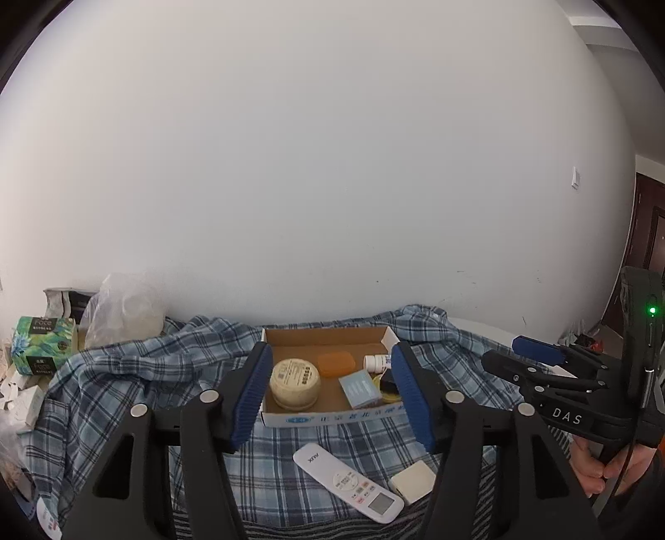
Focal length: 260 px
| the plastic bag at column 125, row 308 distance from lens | 319 millimeters |
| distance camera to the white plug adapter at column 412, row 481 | 215 millimeters |
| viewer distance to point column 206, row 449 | 49 millimeters |
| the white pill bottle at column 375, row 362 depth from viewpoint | 407 millimeters |
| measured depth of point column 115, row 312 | 305 millimeters |
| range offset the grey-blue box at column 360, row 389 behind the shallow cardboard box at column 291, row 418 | 64 millimeters |
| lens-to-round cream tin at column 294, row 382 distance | 322 millimeters |
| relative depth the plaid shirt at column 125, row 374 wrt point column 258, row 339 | -181 millimeters |
